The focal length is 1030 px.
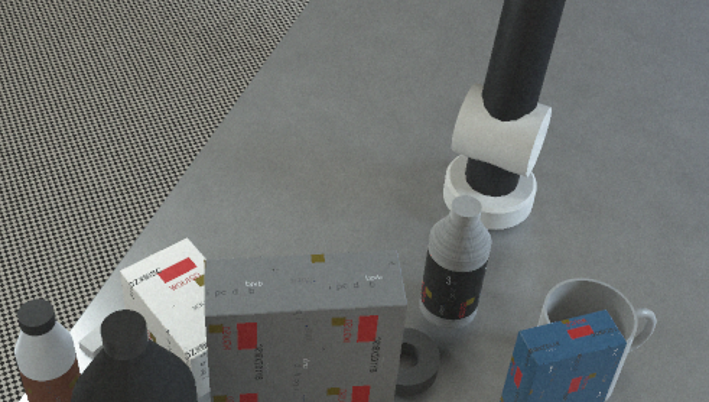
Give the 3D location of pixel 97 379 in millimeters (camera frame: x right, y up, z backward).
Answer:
(-175, -121, -710)

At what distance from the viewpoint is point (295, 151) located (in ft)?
4.20

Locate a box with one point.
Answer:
[556, 386]

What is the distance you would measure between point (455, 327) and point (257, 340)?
0.32 metres

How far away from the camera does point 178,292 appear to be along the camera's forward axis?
102.6 centimetres

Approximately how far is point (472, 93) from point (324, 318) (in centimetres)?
40.7

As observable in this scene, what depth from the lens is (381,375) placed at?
0.90 m

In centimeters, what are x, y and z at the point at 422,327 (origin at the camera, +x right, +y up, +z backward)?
(7.2, -13.4, -109.8)

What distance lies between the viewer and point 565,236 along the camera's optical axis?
1.20m

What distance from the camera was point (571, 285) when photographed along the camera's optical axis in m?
1.03

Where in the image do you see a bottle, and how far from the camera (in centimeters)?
(455, 265), 102.8 centimeters

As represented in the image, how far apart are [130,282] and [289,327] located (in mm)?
262

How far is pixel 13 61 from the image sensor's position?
2.33 m

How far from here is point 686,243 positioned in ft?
3.96

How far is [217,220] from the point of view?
3.905 feet
